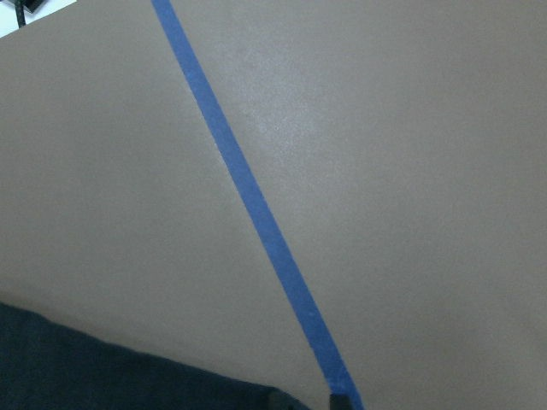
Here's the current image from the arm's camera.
Query: distance point (x=165, y=125) and point (x=405, y=66)
Report lengths in millimeters. Digits only.
Result: 132
Query: What's the distance between point (x=241, y=112) and point (x=424, y=102), in millimeters? Digits only.
Result: 94
Query: dist point (x=531, y=166) to point (x=176, y=149), in millimeters? Digits only.
Result: 174
Query: Depth of point (x=424, y=102) from the viewer, in millimeters? Digits only.
Result: 201
Query: Tell me how far into the scene point (x=142, y=89) sits, measured from the camera. Report lengths in millimeters. Digits only.
Result: 222
